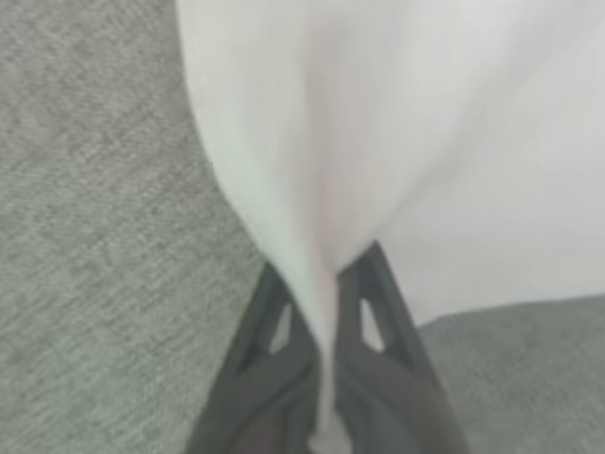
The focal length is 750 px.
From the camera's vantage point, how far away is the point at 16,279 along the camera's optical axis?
0.441ft

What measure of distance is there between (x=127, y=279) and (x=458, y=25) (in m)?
0.071

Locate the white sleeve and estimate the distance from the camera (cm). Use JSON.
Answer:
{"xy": [483, 25], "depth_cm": 12.3}

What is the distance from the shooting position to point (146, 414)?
0.137 metres

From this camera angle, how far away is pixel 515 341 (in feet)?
0.439

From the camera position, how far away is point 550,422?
0.136 m

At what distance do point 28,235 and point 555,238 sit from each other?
9.2 cm

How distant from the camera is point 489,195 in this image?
0.129 metres

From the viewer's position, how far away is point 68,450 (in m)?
0.138

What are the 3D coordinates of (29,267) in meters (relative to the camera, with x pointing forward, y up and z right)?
(0.134, -0.007, -0.047)

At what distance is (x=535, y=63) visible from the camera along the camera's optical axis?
0.407 ft

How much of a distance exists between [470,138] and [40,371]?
0.086 m

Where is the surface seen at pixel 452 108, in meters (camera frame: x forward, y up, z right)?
(0.125, 0.020, 0.026)

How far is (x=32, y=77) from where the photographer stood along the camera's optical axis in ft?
0.428
